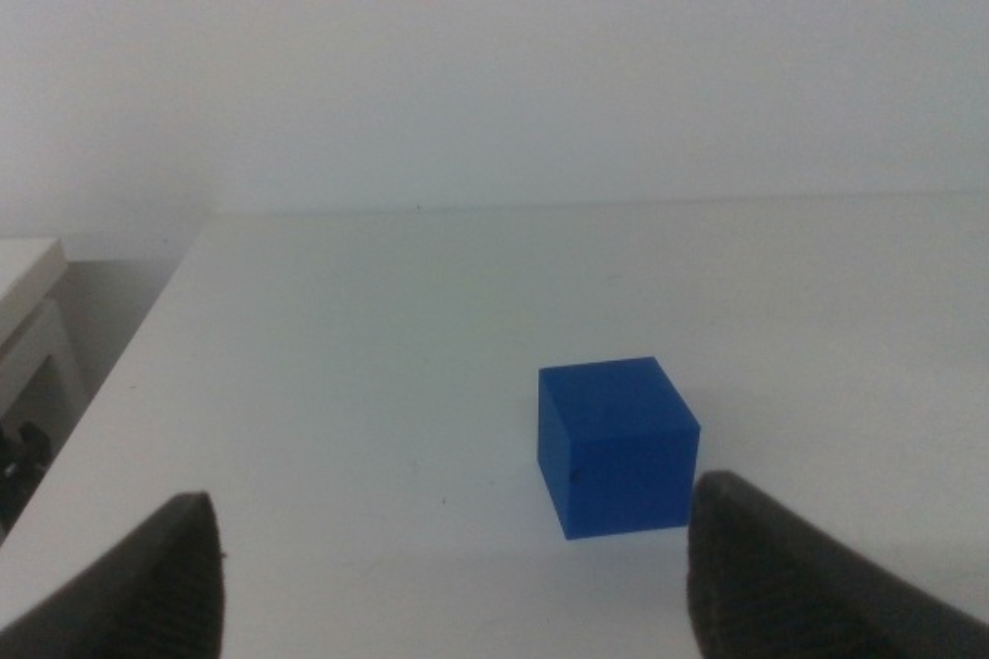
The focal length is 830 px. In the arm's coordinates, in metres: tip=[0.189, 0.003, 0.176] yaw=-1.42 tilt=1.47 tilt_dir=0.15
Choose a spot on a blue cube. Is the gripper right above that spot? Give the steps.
Blue cube: at (619, 427)
Where the gripper would land: below the picture
Error right in the picture ≈ 0.063 m
Error up in the picture ≈ 0.163 m
Picture right, in the arm's axes = (cos(yaw), sin(yaw)) = (cos(-1.42), sin(-1.42)) = (0.150, -0.989)
Picture up, in the arm's axes = (-sin(yaw), cos(yaw)) = (0.989, 0.150)
Move = error right × picture right + error up × picture up = 0.063 × (0.150, -0.989) + 0.163 × (0.989, 0.150) = (0.171, -0.038) m
Goal = tip + move = (0.189, 0.003) + (0.171, -0.038) = (0.360, -0.035) m
Length of the move = √(0.171² + (-0.038)²) = 0.175 m
Lined up (within 0.02 m)? 0.175 ≥ 0.02, so no
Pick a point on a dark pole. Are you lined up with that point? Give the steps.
Dark pole: at (0, 464)
Where the gripper would land: below the picture
Error right in the picture ≈ -0.260 m
Error up in the picture ≈ 0.304 m
Picture right, in the arm's axes = (cos(yaw), sin(yaw)) = (cos(-1.42), sin(-1.42)) = (0.150, -0.989)
Picture up, in the arm's axes = (-sin(yaw), cos(yaw)) = (0.989, 0.150)
Move = error right × picture right + error up × picture up = -0.260 × (0.150, -0.989) + 0.304 × (0.989, 0.150) = (0.262, 0.303) m
Goal = tip + move = (0.189, 0.003) + (0.262, 0.303) = (0.451, 0.306) m
Length of the move = √(0.262² + 0.303²) = 0.401 m
Lined up (within 0.02 m)? 0.401 ≥ 0.02, so no
